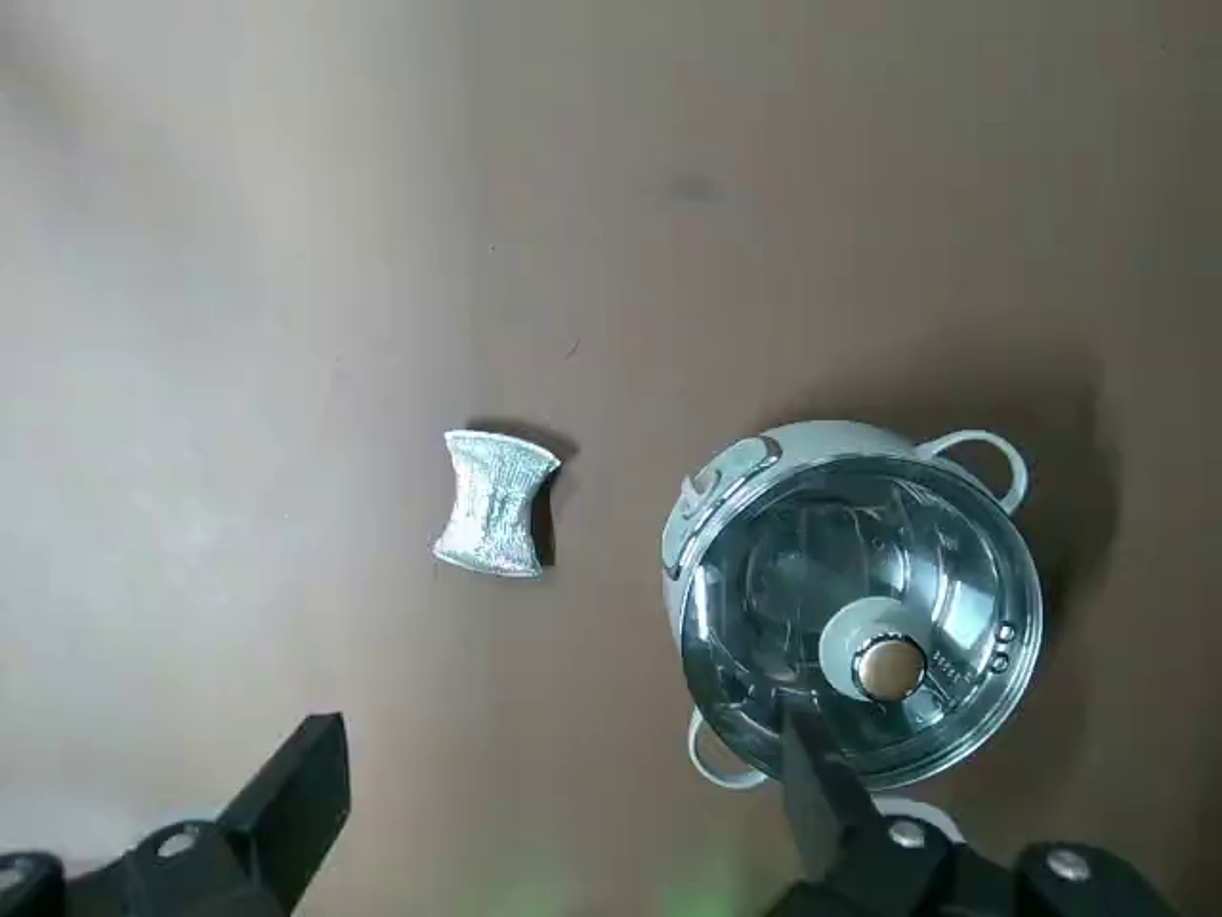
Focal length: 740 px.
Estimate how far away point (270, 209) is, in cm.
57.1
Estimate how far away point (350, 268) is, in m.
0.578
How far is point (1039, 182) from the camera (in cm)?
55.2
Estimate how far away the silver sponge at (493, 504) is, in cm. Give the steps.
Physical span ≈ 11.5 cm
Edge pixels: (482, 571), (505, 435)
Apparent span = √((505 − 482)² + (571 − 435)²) = 138 px
Distance from the camera = focal length × physical span / apparent span = 740 × 11.5 / 138 = 61.7 cm
